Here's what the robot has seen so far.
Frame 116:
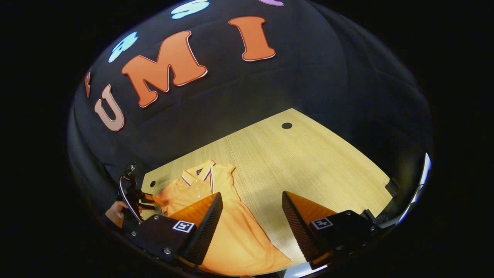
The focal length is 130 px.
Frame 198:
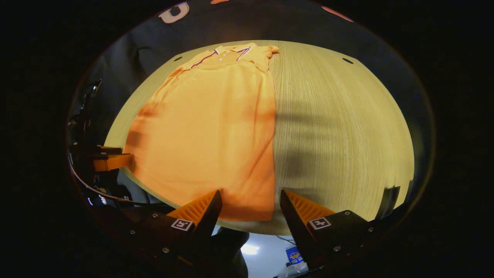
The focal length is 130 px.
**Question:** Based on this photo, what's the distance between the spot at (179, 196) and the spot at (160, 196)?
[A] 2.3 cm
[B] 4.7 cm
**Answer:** B

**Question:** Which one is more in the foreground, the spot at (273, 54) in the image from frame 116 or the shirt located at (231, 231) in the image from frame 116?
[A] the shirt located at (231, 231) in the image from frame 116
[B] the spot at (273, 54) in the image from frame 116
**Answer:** A

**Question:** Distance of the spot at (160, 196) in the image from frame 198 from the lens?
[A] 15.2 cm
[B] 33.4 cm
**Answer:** A

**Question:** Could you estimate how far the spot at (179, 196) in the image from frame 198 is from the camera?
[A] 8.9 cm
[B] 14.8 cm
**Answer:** B

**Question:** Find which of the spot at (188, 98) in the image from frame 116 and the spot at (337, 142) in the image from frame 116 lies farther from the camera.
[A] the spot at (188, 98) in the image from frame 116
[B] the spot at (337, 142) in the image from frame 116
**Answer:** A

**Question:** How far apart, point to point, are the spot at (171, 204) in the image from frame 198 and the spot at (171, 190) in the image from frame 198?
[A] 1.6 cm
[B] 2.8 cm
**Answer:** B

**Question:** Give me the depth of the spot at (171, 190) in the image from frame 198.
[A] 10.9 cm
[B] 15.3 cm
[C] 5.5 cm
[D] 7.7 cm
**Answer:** B

